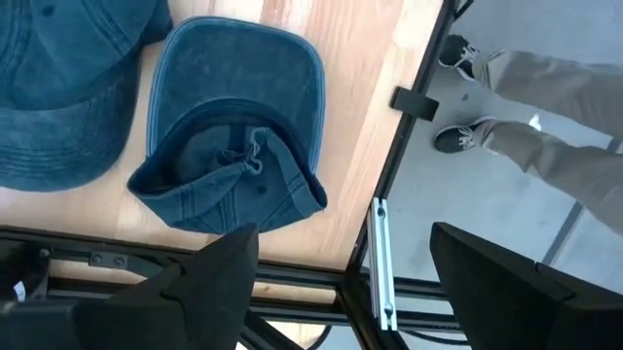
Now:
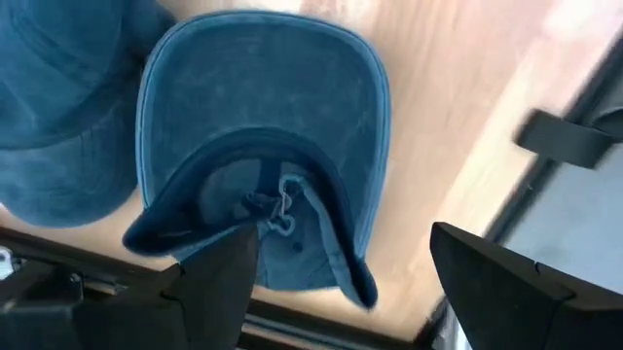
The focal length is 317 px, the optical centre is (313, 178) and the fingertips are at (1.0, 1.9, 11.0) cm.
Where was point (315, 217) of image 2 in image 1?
[275, 163]
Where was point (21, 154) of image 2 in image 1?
[33, 114]
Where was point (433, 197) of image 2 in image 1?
[349, 146]
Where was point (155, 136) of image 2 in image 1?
[162, 98]
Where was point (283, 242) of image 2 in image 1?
[250, 187]
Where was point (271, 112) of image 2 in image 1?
[241, 87]
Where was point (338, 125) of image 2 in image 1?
[289, 94]
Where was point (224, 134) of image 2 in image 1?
[207, 102]
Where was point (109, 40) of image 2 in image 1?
[143, 23]
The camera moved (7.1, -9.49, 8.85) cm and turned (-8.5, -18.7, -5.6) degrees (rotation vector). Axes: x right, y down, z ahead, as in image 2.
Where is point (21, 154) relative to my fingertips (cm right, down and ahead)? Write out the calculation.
Same point in image 1: (33, 114)
Lens distortion: small
Corrected for the turn = (33, 114) rotated by (8.5, 18.7, 5.6) degrees = (181, 61)
Parallax in x = 181 - 21 = 160 px
Pixels from centre = 181 - 313 = -132 px
Depth = (focal length × move right - pixels from centre × move ahead) / parallax = (317 × 7.1 - (-132) × 8.85) / 160 = (2250.7 - (-1168.2)) / 160 = 3418.9 / 160 = 21.4 cm
Right of the camera ≈ -20.0 cm
Down from the camera ≈ -1.7 cm
Offset = (right, down, depth) - fingertips = (-20.0, -1.7, 21.4) - (1.0, 1.9, 11.0) = (-21.0, -3.6, 10.4) cm
Is that point where the fingertips would close? no
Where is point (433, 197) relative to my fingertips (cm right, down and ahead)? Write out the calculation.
Same point in image 1: (349, 146)
Lens distortion: small
Corrected for the turn = (349, 146) rotated by (8.5, 18.7, 5.6) degrees = (471, 101)
Parallax in y = 101 - 197 = -96 px
Pixels from centre = 101 - 178 = -77 px
Depth = (focal length × move down - pixels from centre × move ahead) / parallax = (317 × (-9.49) - (-77) × 8.85) / (-96) = (-3008.33 - (-681.45)) / (-96) = -2326.88 / (-96) = 24.2 cm
Right of the camera = (x - centre x) × depth / focal length = (433 - 313) × 24.2 / 317 = 9.2 cm
Down from the camera = (y - centre y) × depth / focal length = (197 - 178) × 24.2 / 317 = 1.5 cm
Offset = (right, down, depth) - fingertips = (9.2, 1.5, 24.2) - (1.0, 1.9, 11.0) = (8.2, -0.4, 13.2) cm
Is that point where the fingertips would close? no
